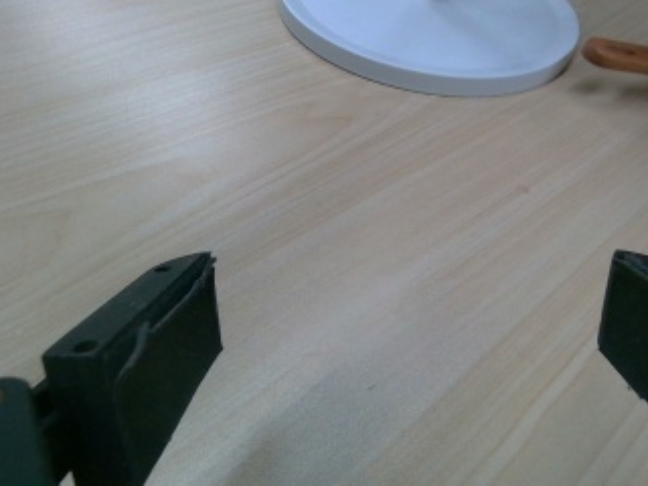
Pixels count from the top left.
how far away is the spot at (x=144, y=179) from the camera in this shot 19.1cm.
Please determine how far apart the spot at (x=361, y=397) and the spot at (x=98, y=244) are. 11.2cm.
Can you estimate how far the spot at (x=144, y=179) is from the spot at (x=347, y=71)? 12.6cm.
